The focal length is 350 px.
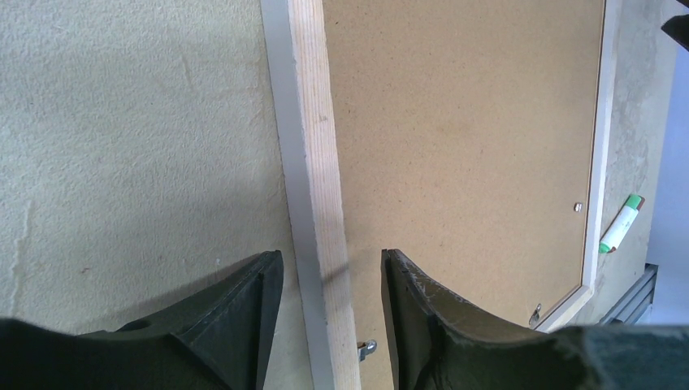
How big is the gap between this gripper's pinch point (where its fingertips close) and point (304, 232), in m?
0.02

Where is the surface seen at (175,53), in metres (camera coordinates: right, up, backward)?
(-0.059, 0.050, -0.118)

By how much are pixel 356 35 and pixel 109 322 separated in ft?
0.49

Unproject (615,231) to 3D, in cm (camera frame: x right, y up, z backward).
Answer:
(33.2, -4.2, -43.1)

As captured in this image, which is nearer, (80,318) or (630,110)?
(80,318)

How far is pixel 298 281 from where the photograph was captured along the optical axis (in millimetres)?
161

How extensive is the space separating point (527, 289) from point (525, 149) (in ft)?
0.42

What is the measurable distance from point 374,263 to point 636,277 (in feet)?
1.99

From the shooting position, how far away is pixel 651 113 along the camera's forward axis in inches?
18.89

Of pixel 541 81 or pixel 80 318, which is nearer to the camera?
pixel 80 318

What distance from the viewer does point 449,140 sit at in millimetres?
209

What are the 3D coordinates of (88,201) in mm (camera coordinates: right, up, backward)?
(-83, -1, -109)

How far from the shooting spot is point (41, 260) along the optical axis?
105 millimetres

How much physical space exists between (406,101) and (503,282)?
177mm

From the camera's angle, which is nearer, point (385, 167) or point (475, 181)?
point (385, 167)

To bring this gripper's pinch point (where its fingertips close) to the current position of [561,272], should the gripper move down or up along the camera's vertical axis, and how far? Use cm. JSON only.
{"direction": "down", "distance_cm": 5.1}

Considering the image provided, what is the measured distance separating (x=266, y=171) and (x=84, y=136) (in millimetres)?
62

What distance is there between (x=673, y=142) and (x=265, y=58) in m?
0.70

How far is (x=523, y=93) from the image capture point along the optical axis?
25.3 cm

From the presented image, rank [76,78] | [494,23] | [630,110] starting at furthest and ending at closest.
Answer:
1. [630,110]
2. [494,23]
3. [76,78]

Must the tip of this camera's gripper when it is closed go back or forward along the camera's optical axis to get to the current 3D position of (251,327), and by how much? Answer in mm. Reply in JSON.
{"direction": "back", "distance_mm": 45}

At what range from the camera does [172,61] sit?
0.12 meters

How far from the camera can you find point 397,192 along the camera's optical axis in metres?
0.19

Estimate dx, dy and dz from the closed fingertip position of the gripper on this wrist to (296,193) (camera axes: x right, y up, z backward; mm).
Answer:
(-15, 27, 1)

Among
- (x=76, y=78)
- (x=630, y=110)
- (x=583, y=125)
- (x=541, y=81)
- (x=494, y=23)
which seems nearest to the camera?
(x=76, y=78)

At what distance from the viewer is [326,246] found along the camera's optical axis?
0.498 ft

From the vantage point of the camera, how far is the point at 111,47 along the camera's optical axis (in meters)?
0.11
